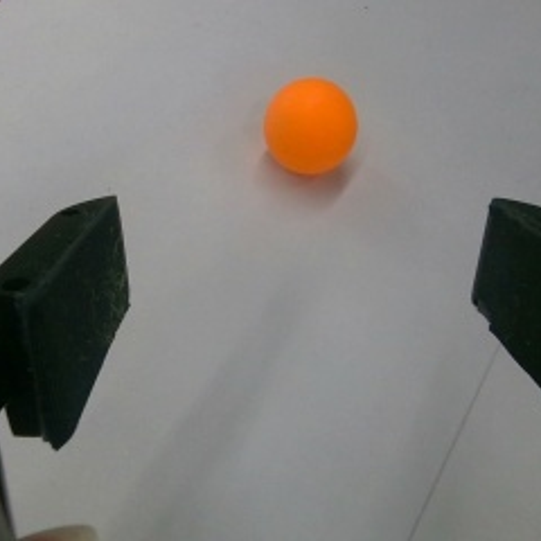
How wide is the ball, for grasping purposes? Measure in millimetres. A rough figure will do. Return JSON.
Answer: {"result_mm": 38}
